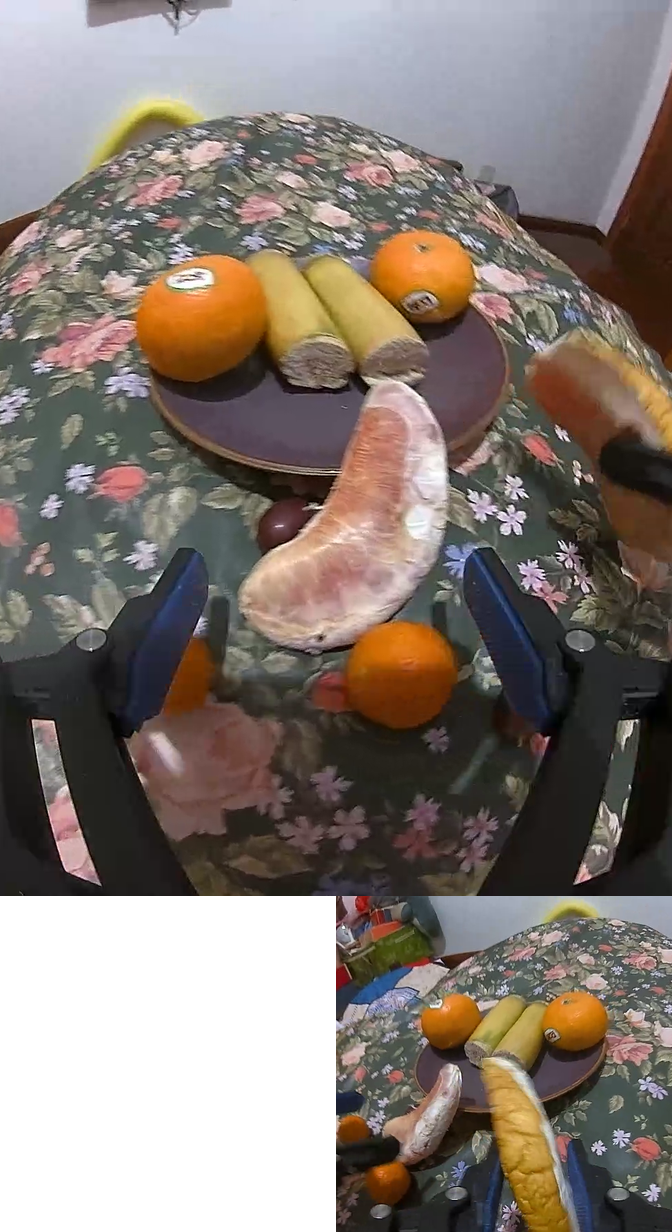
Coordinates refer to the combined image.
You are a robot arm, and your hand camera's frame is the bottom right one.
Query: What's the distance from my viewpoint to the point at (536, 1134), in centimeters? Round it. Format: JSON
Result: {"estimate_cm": 9}
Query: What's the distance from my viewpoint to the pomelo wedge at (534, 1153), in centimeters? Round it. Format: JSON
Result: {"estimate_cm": 9}
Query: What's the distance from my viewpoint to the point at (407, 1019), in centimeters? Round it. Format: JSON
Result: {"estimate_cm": 36}
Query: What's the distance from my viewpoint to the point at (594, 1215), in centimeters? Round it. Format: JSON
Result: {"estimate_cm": 6}
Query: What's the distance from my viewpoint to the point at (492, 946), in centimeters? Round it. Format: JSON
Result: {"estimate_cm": 63}
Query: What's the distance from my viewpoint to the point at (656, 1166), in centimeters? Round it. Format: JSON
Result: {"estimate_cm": 14}
